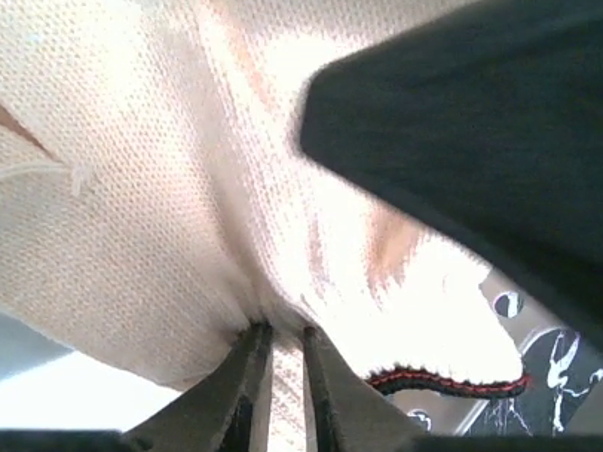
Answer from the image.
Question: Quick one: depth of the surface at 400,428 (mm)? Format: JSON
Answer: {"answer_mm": 81}

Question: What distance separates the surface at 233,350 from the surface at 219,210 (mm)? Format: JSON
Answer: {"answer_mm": 30}

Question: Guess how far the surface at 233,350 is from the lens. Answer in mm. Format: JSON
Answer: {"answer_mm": 122}

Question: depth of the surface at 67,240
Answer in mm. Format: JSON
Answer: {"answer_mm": 104}

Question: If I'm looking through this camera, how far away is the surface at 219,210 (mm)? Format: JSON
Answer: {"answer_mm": 115}

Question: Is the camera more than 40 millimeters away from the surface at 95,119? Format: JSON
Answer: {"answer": true}

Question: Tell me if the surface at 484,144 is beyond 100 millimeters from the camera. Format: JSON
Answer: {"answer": false}

